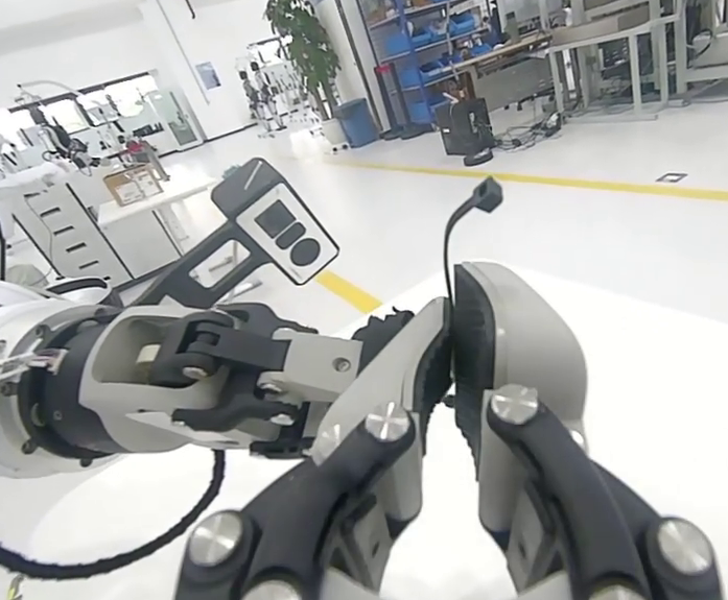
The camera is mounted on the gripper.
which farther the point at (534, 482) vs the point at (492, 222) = the point at (492, 222)
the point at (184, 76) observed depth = 6.55 meters
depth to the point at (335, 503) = 0.08 meters
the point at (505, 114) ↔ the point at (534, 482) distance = 4.54 meters
